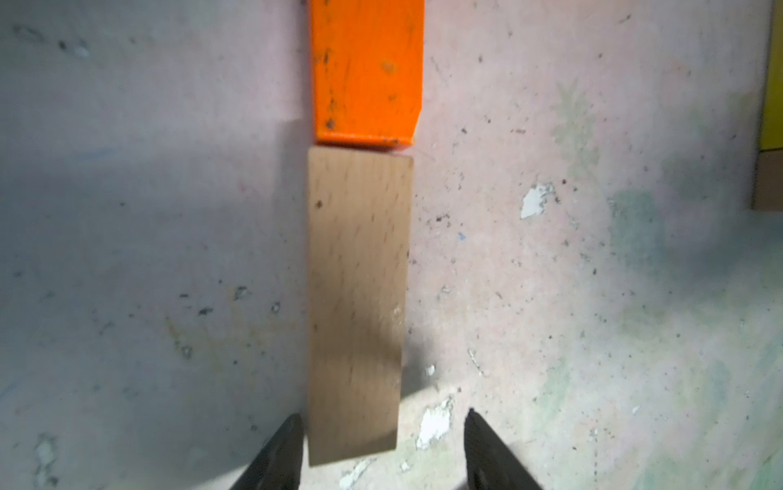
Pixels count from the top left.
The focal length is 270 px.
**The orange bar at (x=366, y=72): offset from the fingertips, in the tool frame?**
Move 0.4 cm to the left, 9.6 cm up and 1.7 cm forward.

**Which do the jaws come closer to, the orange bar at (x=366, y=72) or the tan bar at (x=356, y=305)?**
Looks like the tan bar.

